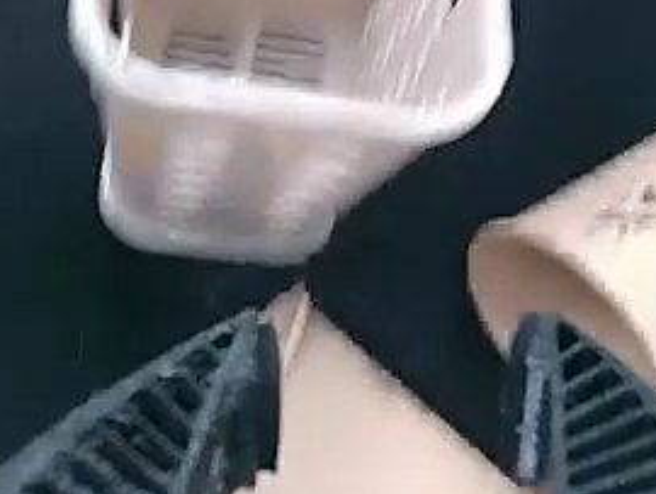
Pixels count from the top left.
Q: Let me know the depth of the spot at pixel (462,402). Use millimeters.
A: about 344 mm
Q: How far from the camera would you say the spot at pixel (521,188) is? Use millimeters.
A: about 354 mm
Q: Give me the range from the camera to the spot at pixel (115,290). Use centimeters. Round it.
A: about 33 cm
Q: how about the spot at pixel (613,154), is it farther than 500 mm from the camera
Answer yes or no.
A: no
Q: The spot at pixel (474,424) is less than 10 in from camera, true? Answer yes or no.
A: no
